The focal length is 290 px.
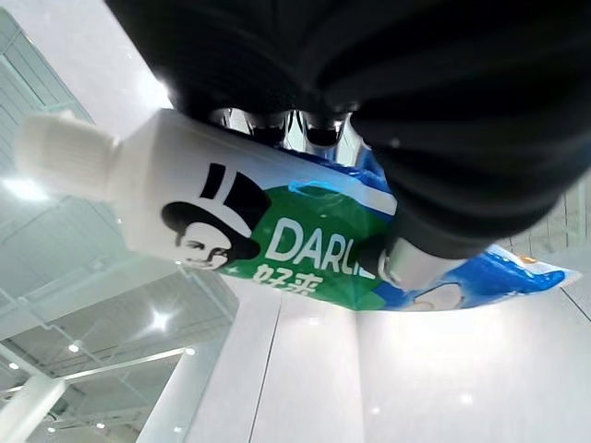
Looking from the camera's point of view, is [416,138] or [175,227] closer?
[416,138]

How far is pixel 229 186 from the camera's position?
0.310 ft

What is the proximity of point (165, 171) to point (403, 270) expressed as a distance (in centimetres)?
8.7

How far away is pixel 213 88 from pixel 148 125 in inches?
1.02

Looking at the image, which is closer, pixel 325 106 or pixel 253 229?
pixel 325 106

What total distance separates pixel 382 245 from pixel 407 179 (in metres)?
0.054

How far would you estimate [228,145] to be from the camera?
94mm

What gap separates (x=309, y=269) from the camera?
0.117 metres

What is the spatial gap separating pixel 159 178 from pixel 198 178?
11 millimetres

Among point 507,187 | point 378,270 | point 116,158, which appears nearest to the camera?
point 507,187

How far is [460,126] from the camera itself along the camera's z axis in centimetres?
4.8

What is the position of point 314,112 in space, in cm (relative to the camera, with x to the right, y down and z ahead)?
(0.4, -3.9, 8.8)

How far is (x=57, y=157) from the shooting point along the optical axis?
0.077m

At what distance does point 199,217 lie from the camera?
0.094 m

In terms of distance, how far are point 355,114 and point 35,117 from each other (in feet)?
0.277

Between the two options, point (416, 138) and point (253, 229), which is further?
point (253, 229)

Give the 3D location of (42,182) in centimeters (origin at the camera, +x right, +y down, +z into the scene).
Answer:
(-6.9, -1.6, 7.8)

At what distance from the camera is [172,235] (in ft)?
0.318

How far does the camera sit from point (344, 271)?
12.5 centimetres

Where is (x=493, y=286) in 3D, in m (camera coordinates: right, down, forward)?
(0.108, 0.026, 0.161)

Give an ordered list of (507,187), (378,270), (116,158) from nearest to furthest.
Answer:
(507,187)
(116,158)
(378,270)

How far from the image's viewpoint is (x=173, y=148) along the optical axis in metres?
0.086

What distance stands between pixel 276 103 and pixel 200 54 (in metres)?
0.023
